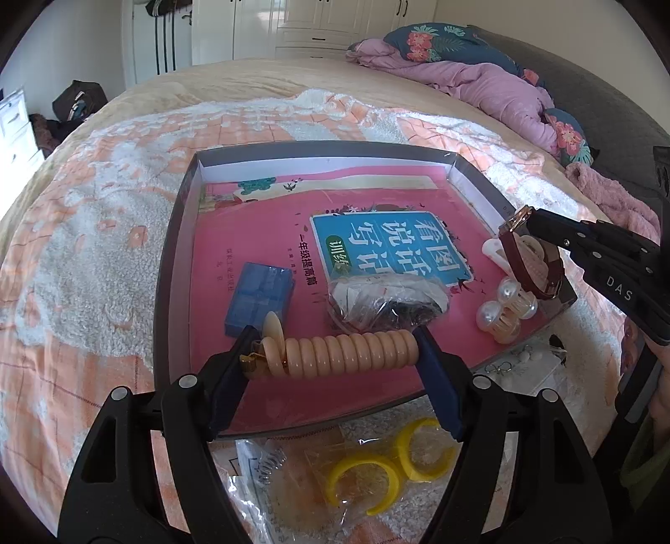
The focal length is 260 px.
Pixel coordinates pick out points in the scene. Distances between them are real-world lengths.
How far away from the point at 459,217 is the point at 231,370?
25.3 centimetres

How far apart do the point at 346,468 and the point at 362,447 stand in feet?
0.055

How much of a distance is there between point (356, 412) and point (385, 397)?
0.044 meters

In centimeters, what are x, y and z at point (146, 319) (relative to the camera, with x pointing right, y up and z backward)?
(-12.6, -3.6, -13.6)

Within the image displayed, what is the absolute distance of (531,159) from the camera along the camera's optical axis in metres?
0.411

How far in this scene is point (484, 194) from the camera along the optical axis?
255 mm

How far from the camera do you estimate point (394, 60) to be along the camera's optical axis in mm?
1031

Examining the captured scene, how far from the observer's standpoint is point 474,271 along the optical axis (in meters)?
0.201

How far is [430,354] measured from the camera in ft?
0.305

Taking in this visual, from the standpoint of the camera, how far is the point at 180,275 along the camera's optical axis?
14.0cm

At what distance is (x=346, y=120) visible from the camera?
381 mm

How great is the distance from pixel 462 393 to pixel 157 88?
1.095 meters

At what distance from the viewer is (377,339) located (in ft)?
0.355

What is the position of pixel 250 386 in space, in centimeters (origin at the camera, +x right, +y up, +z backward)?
(-4.5, -6.4, -12.2)

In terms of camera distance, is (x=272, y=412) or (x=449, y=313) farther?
(x=449, y=313)

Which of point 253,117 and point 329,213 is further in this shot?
point 253,117

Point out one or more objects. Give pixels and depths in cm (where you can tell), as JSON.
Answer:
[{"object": "blue box", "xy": [258, 304], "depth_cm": 12.7}, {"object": "peach spiral hair tie", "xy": [344, 350]}, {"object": "pink workbook", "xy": [260, 251], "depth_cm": 17.9}, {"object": "white clip", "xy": [492, 251], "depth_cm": 20.4}, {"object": "shallow dark-walled box tray", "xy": [176, 234], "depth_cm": 14.4}, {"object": "blanket-covered bed", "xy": [84, 234]}]

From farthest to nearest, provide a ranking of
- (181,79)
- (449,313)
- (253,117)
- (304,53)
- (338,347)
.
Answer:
(304,53), (181,79), (253,117), (449,313), (338,347)
